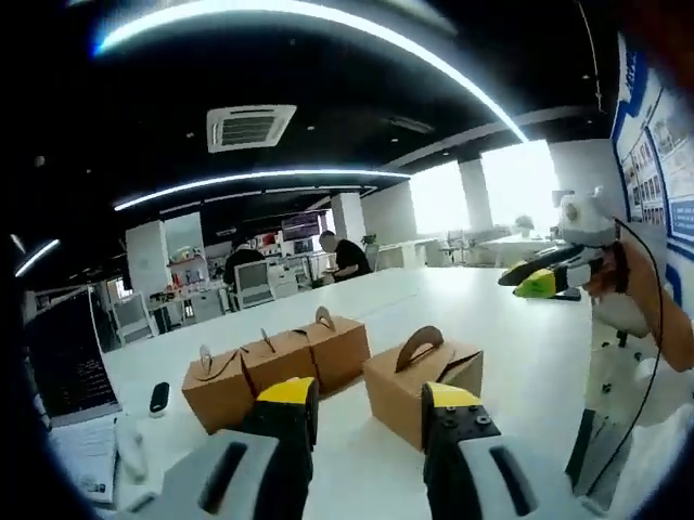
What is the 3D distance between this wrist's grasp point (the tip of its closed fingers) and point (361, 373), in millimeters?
261

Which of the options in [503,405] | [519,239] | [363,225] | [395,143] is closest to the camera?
[503,405]

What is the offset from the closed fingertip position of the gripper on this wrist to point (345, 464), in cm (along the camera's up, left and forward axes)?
(-14.2, 1.7, 5.6)

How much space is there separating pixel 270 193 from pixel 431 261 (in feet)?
13.45

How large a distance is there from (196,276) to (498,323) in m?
3.99

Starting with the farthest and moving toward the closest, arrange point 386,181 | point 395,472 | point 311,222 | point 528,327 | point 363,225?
point 363,225, point 386,181, point 311,222, point 528,327, point 395,472

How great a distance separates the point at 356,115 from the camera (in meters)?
2.65

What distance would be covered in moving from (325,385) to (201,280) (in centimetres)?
378.5

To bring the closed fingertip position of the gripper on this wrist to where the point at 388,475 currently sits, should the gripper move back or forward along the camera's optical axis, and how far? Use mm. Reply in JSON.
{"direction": "forward", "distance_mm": 35}

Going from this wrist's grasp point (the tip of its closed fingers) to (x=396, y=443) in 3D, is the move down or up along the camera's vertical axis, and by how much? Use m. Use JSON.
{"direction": "down", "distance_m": 0.129}

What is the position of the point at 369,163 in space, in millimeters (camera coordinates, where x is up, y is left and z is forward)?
(2556, -114, 4555)

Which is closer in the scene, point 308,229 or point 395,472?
point 395,472

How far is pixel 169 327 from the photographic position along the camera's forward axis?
3.32 m

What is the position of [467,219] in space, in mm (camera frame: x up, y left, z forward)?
(1288, -2222, 4422)

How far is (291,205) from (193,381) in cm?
591.8

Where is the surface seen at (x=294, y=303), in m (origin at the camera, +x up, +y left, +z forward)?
(-0.107, 0.306, 0.972)

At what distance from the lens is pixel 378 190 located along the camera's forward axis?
571.9cm

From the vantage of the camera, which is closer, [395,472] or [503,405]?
[395,472]

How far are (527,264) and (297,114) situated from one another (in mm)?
3166

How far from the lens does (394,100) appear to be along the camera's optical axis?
2367 millimetres

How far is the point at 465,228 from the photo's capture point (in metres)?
4.51

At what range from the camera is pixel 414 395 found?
17.0cm

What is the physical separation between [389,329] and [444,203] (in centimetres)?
496.2

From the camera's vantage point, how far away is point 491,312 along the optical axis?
493 millimetres

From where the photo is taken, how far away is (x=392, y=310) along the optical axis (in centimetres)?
66.0

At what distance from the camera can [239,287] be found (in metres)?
2.38

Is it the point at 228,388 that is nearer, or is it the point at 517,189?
the point at 228,388
